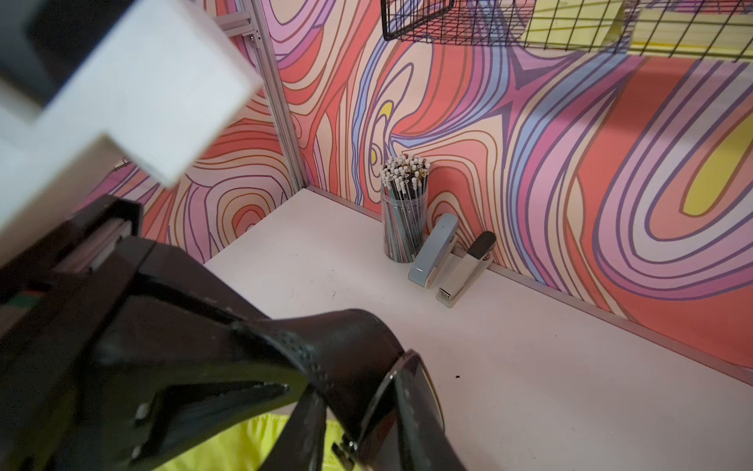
Query: Does shifting the gripper leftward increase its distance from the white stapler at pixel (468, 269)?
Result: yep
Query: Given the fingertips' 200 millimeters straight-line range, does the pale blue stapler at pixel (434, 249) lie in range?
Result: nope
